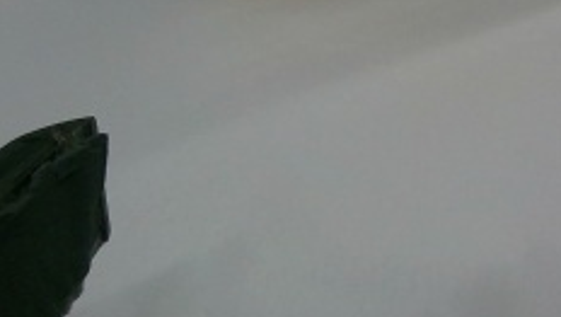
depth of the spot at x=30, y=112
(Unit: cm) Approximately 23.1 cm.
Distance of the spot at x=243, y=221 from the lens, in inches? Approximately 7.4 in.
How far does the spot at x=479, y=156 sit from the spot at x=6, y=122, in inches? Approximately 7.8 in.
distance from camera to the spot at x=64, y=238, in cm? Approximately 8.2 cm.
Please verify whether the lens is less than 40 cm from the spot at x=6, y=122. Yes.
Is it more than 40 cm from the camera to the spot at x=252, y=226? No.
